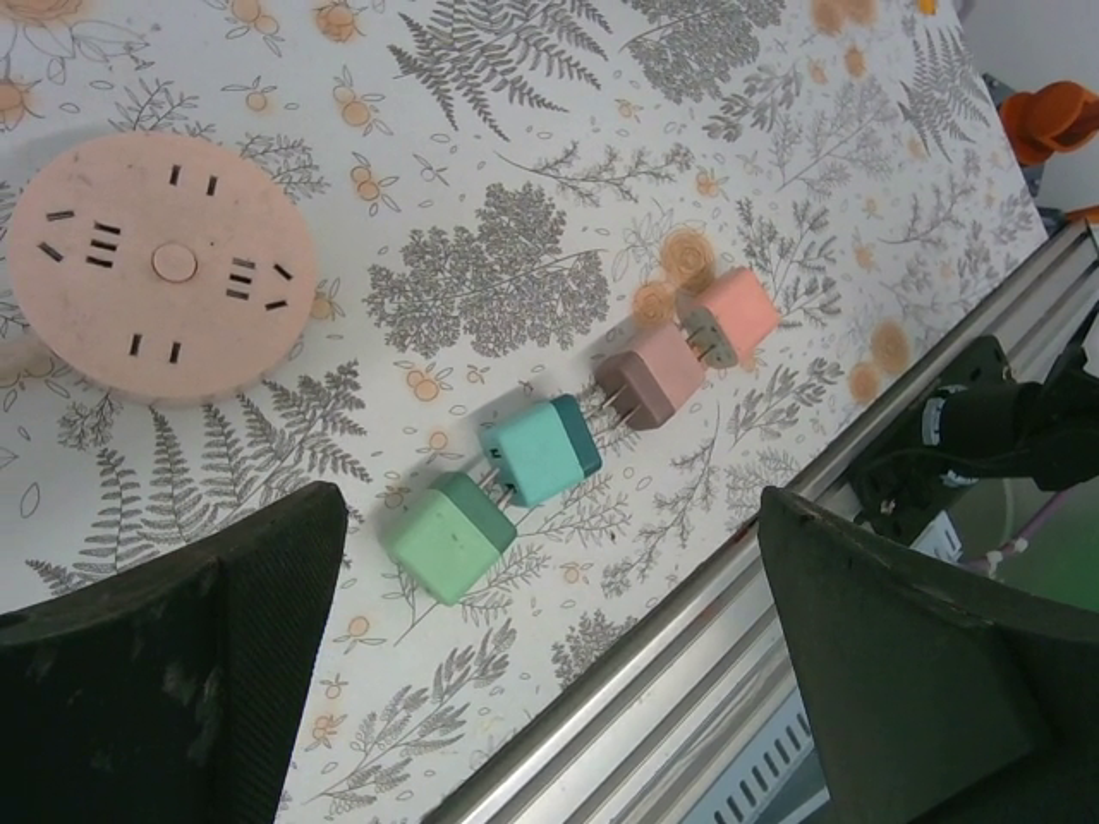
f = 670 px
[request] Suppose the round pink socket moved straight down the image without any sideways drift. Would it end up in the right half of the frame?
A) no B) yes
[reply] A) no
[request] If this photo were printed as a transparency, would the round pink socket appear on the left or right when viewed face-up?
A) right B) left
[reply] B) left
